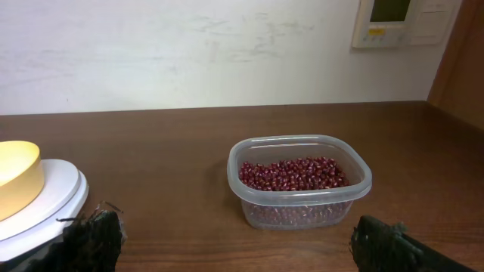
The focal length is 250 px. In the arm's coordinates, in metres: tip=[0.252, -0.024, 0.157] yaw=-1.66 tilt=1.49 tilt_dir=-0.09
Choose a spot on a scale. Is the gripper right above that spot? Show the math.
Scale: at (31, 227)
Going straight down, the gripper lands: below the picture
Offset right in the picture ≈ -0.233 m
Offset up in the picture ≈ 0.118 m
Picture right, in the arm's axes = (cos(yaw), sin(yaw)) = (cos(-1.66), sin(-1.66)) = (-0.089, -0.996)
Picture up, in the arm's axes = (-sin(yaw), cos(yaw)) = (0.996, -0.089)
Move = offset right · picture right + offset up · picture up = -0.233 · (-0.089, -0.996) + 0.118 · (0.996, -0.089) = (0.138, 0.222) m
New position = tip + move = (0.252, -0.024) + (0.138, 0.222) = (0.390, 0.198) m
Distance to move = √(0.138² + 0.222²) = 0.261 m
Lined up (within 0.02 m)? 0.261 ≥ 0.02, so no
